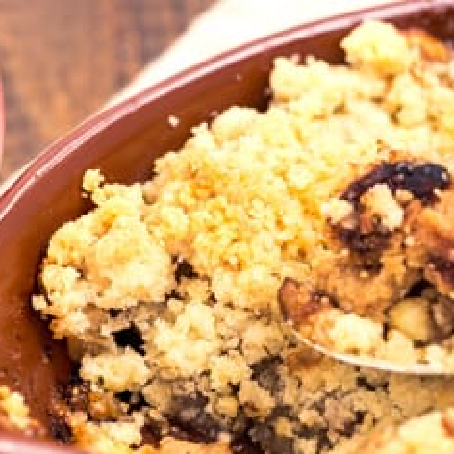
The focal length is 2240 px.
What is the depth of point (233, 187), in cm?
39.5
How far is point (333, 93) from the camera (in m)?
0.418
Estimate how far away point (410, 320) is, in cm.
37.6
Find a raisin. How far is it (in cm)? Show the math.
Location: (401, 179)
Edges: (345, 189), (449, 176)
Size in the image = sqrt((449 - 345)^2 + (189 - 176)^2) = 105 px
True size: about 1.8 cm
Depth = focal length * true size / size in the image = 2240 * 1.8 / 105 = 38.4 cm
